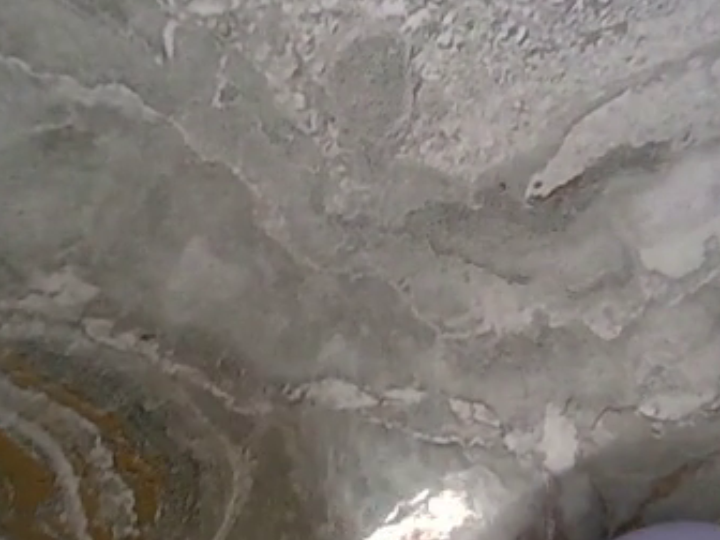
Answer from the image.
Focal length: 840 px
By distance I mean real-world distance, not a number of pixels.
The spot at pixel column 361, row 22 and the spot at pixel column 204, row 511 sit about 58 mm from each other.
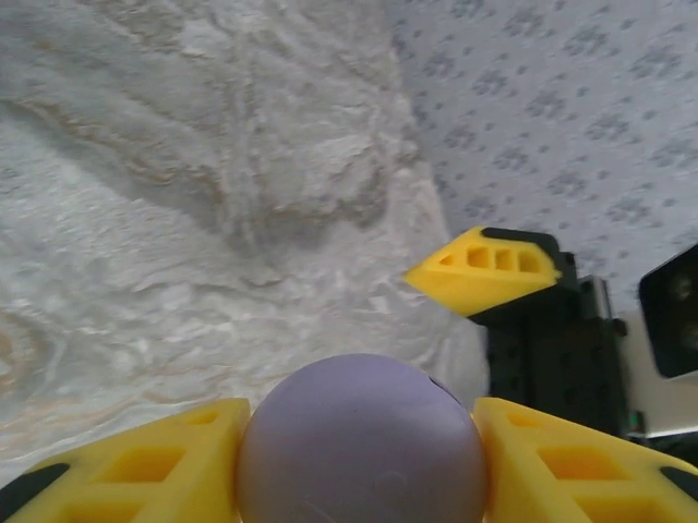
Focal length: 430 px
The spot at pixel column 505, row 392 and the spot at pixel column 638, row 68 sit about 524 mm from each other.
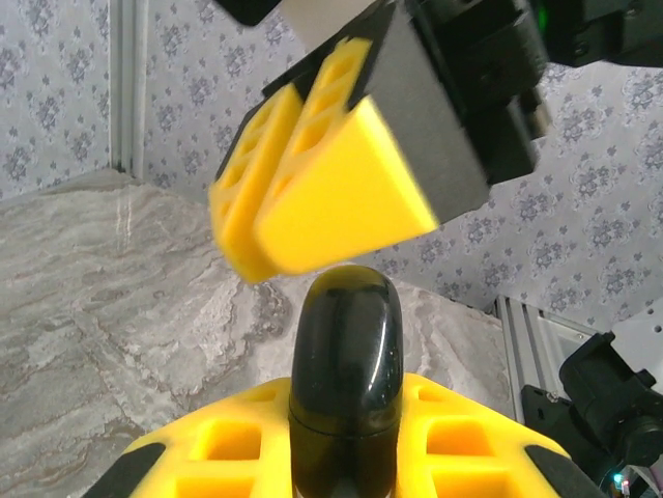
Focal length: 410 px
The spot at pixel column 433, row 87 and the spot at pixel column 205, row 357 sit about 385 mm from each other.
